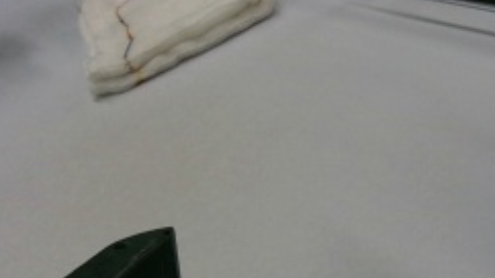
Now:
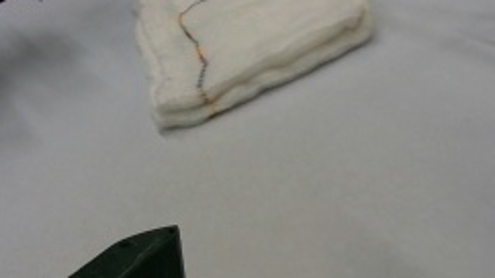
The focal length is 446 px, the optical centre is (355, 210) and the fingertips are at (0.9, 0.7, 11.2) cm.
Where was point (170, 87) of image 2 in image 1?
[100, 59]
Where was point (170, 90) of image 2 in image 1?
[100, 62]
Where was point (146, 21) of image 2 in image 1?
[87, 13]
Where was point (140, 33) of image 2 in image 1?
[82, 24]
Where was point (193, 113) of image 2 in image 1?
[121, 80]
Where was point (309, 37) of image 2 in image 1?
[217, 12]
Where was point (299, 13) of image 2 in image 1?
out of view
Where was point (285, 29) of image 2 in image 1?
[198, 8]
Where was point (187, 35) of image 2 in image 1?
[120, 22]
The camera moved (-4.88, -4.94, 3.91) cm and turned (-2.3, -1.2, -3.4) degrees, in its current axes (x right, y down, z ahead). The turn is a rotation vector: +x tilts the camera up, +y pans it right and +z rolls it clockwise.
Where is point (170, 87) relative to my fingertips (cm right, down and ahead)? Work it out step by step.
Same point in image 1: (100, 59)
Lens distortion: small
Without the rotation = (100, 59) rotated by (2.3, 1.2, 3.4) degrees = (118, 26)
Parallax in y = 26 - 87 = -61 px
Pixels from centre = 26 - 210 = -184 px
Depth = (focal length * move down - pixels from centre * move ahead) / parallax = (446 * (-4.94) - (-184) * 3.91) / (-61) = (-2203.24 - (-719.44)) / (-61) = -1483.8 / (-61) = 24.3 cm
Right of the camera = (x - centre x) * depth / focal length = (170 - 355) * 24.3 / 446 = -10.1 cm
Down from the camera = (y - centre y) * depth / focal length = (87 - 210) * 24.3 / 446 = -6.7 cm
From the fingertips = (right, down, depth) - fingertips = (-10.1, -6.7, 24.3) - (0.9, 0.7, 11.2) = (-11.0, -7.4, 13.1) cm
Between the fingers? no
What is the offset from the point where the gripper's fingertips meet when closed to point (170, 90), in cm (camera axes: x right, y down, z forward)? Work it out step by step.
Same point in image 1: (100, 62)
Lens distortion: small
Without the rotation = (100, 62) rotated by (2.3, 1.2, 3.4) degrees = (118, 29)
Parallax in y = 29 - 90 = -61 px
Pixels from centre = 29 - 210 = -181 px
Depth = (focal length * move down - pixels from centre * move ahead) / parallax = (446 * (-4.94) - (-181) * 3.91) / (-61) = (-2203.24 - (-707.71)) / (-61) = -1495.53 / (-61) = 24.5 cm
Right of the camera = (x - centre x) * depth / focal length = (170 - 355) * 24.5 / 446 = -10.2 cm
Down from the camera = (y - centre y) * depth / focal length = (90 - 210) * 24.5 / 446 = -6.6 cm
From the fingertips = (right, down, depth) - fingertips = (-10.2, -6.6, 24.5) - (0.9, 0.7, 11.2) = (-11.1, -7.3, 13.3) cm
Between the fingers? no
